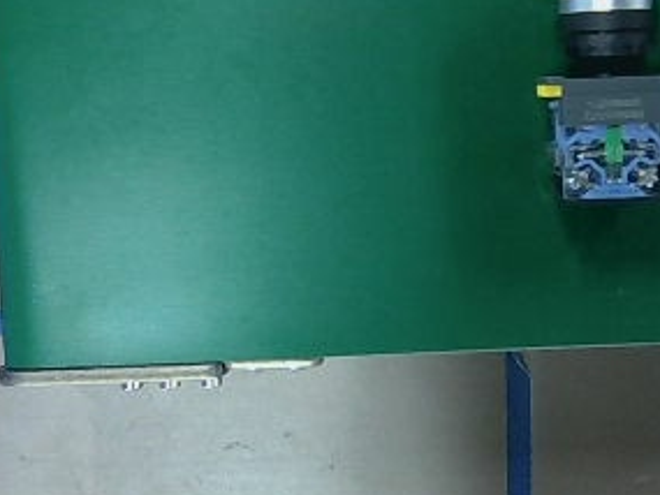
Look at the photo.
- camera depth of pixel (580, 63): 35.5 cm
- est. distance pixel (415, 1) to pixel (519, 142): 5.9 cm
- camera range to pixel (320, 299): 36.8 cm
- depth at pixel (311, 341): 36.8 cm
